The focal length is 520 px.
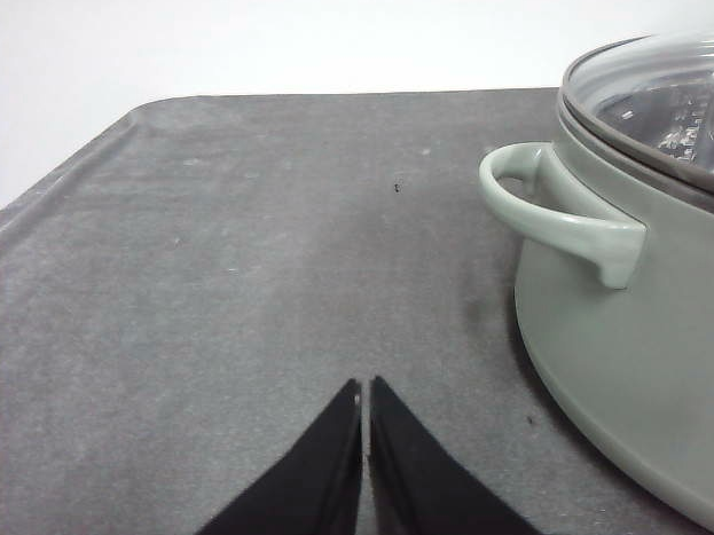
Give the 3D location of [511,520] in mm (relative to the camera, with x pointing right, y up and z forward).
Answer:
(21, -35, 72)

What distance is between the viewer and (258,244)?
1.337 ft

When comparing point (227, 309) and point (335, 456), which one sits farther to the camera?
point (227, 309)

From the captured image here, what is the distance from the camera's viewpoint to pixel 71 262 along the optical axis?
0.400 meters

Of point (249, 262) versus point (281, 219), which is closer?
point (249, 262)

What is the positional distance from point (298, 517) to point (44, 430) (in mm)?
253

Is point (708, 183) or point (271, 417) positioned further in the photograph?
point (271, 417)

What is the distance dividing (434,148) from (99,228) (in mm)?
329

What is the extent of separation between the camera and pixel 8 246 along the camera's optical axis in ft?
1.389

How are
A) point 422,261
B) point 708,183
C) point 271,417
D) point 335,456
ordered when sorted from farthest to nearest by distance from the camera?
point 422,261 > point 271,417 > point 708,183 > point 335,456

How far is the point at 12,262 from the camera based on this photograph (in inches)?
15.92

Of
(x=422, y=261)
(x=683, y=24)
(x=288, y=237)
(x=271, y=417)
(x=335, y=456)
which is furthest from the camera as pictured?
(x=683, y=24)

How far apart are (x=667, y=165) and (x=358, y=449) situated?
4.90 inches

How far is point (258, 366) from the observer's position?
300mm

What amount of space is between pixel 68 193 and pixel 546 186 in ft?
1.497

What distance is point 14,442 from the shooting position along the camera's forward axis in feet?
0.870

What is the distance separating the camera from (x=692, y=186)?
0.487 ft

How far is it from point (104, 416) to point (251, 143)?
15.12 inches

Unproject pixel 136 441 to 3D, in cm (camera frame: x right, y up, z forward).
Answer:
(-10.8, -8.6, 26.2)

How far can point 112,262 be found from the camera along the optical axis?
39.7cm

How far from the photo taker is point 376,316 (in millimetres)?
329

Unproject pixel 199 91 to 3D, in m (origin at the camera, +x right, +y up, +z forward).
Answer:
(-0.216, 0.243, 0.727)

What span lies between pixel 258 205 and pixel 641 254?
347 millimetres
